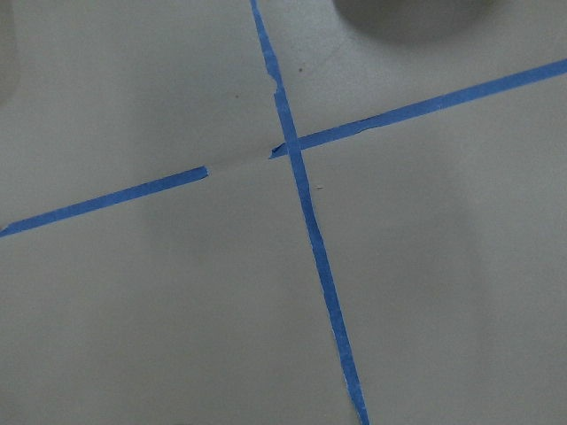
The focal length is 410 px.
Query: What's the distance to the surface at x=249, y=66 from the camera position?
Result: 33cm
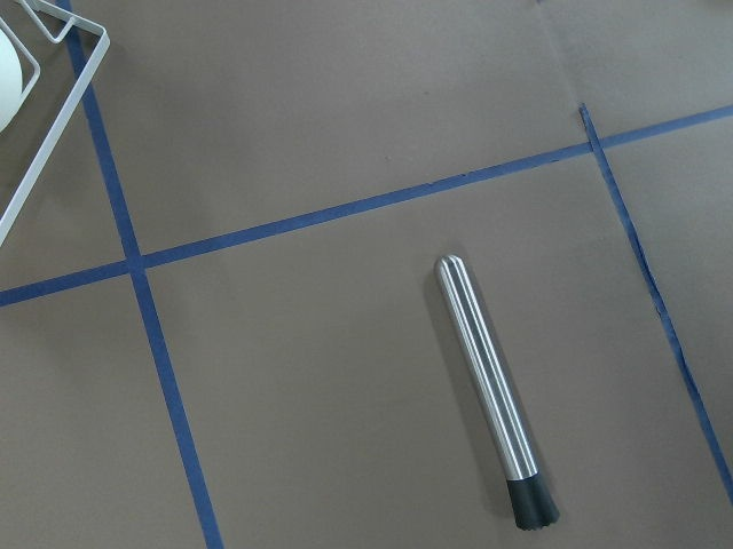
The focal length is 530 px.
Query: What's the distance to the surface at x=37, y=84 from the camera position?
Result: 38cm
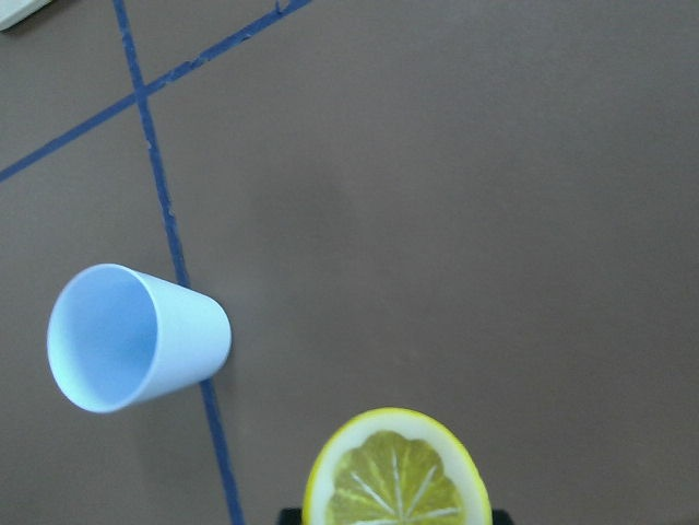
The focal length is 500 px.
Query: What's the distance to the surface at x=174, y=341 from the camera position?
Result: 27cm
